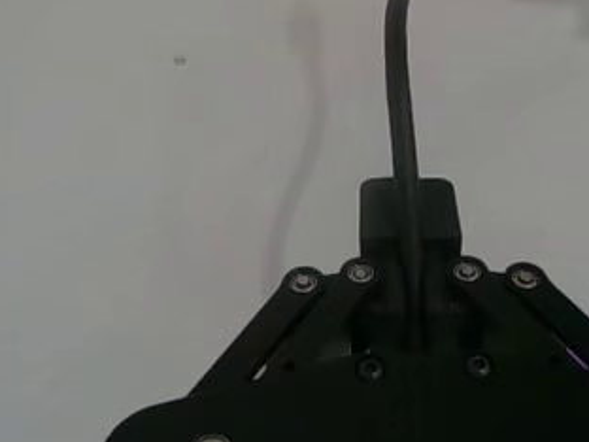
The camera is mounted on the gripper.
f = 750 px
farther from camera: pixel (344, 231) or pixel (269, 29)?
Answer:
pixel (269, 29)
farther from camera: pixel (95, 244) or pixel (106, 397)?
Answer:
pixel (95, 244)
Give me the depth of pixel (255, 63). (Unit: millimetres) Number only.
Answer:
295
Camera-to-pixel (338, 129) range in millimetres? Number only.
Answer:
271
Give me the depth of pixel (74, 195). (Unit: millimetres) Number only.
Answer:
293
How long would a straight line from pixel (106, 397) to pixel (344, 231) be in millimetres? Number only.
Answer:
89
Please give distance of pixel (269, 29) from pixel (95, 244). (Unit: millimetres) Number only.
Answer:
107
